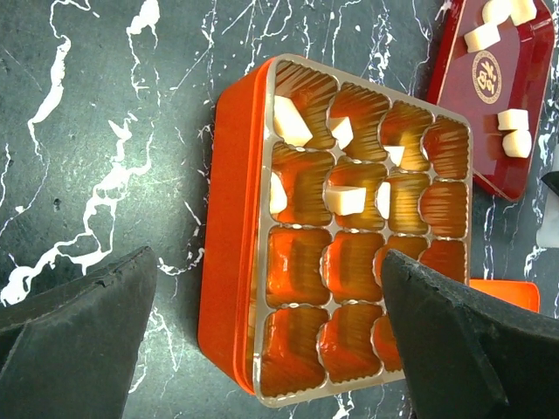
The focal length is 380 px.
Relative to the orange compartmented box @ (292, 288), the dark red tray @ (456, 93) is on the right in the image.
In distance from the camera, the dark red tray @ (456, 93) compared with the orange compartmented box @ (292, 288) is farther.
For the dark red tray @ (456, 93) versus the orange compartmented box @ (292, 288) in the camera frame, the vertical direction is up.
